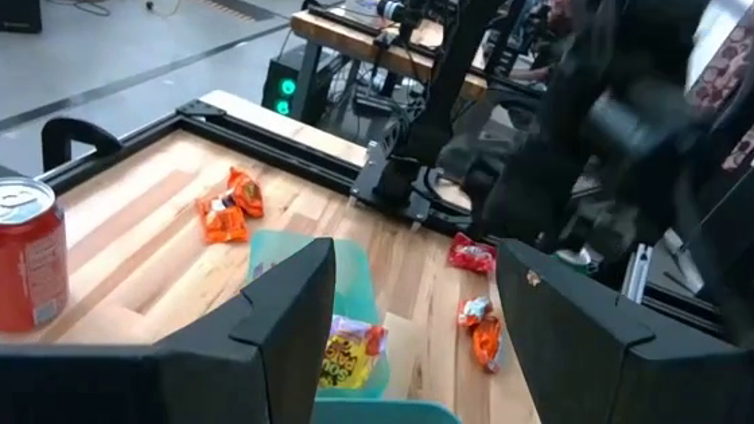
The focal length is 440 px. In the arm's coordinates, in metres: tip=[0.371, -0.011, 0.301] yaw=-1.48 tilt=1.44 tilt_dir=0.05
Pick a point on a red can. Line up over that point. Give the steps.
Red can: at (8, 221)
Spot straight below the gripper: below the picture
Error right in the picture ≈ -0.236 m
Error up in the picture ≈ 0.175 m
Picture right, in the arm's axes = (cos(yaw), sin(yaw)) = (cos(-1.48), sin(-1.48)) = (0.091, -0.996)
Picture up, in the arm's axes = (-sin(yaw), cos(yaw)) = (0.996, 0.091)
Move = error right · picture right + error up · picture up = -0.236 · (0.091, -0.996) + 0.175 · (0.996, 0.091) = (0.153, 0.251) m
Target = tip + move = (0.371, -0.011) + (0.153, 0.251) = (0.524, 0.240) m
Length of the move = √(0.153² + 0.251²) = 0.294 m
Lined up to begin with (within 0.02 m)? 0.294 ≥ 0.02, so no
